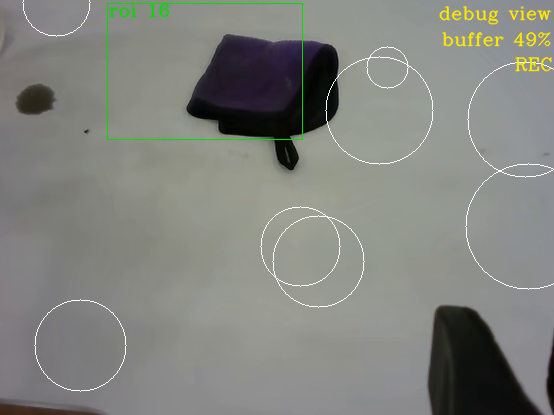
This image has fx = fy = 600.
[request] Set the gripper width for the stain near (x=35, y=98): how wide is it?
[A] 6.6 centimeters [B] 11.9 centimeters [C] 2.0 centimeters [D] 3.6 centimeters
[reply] D
